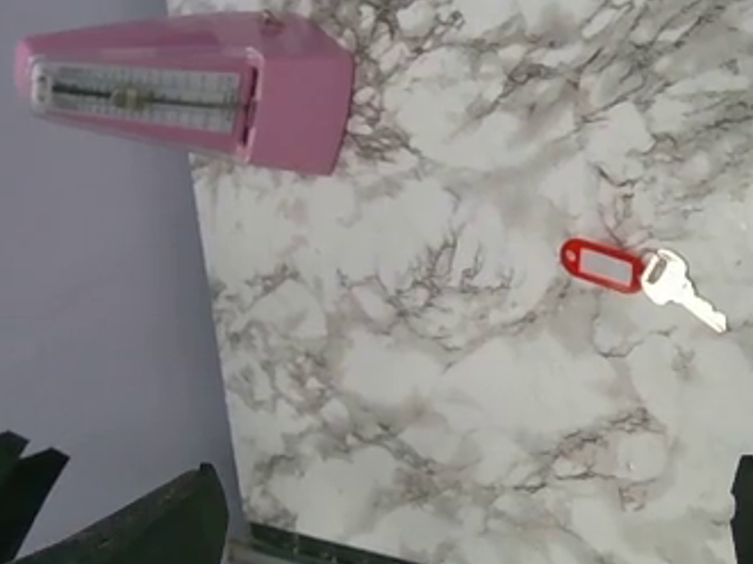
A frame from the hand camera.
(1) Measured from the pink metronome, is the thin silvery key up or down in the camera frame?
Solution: Down.
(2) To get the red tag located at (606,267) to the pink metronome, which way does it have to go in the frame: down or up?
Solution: Up.
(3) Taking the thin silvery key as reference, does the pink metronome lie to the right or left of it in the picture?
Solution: Left.
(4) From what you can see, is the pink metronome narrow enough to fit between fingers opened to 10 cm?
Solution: Yes.
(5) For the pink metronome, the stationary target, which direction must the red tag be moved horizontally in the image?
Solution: Left.
